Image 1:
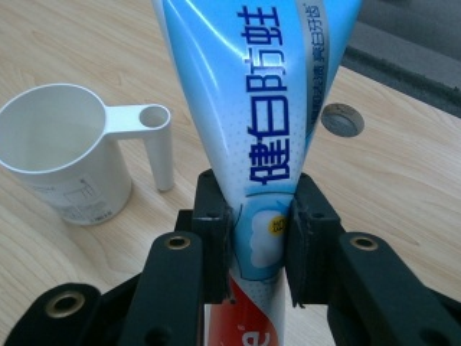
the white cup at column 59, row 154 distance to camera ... 25.6 cm.
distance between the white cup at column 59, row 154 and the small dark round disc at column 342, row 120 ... 29.3 cm.
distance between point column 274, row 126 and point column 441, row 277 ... 27.4 cm.
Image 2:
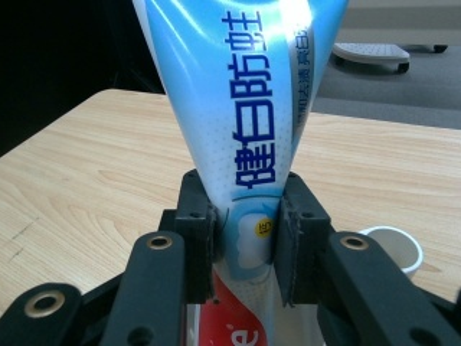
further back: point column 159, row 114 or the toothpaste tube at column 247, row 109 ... Point column 159, row 114.
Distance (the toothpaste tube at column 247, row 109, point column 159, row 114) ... 38.1 cm.
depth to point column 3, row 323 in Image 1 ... 23.3 cm.
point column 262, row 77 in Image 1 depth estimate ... 7.5 cm.
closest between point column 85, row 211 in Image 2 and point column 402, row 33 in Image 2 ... Point column 85, row 211 in Image 2.
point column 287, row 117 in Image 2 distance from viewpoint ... 7.9 cm.
